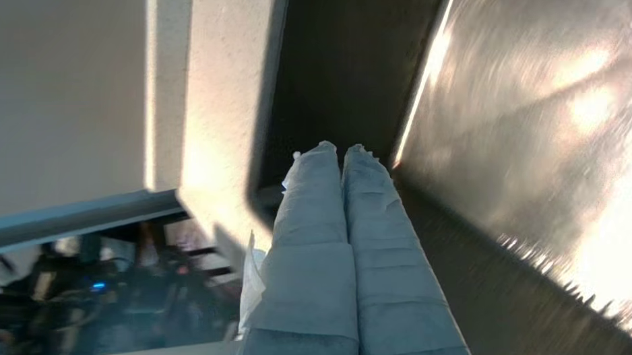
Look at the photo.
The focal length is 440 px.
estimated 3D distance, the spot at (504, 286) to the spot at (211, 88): 0.372 meters.
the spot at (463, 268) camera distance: 0.447 meters.
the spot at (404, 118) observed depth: 0.558 meters.
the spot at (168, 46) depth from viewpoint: 0.512 meters.
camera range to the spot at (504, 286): 0.429 meters.
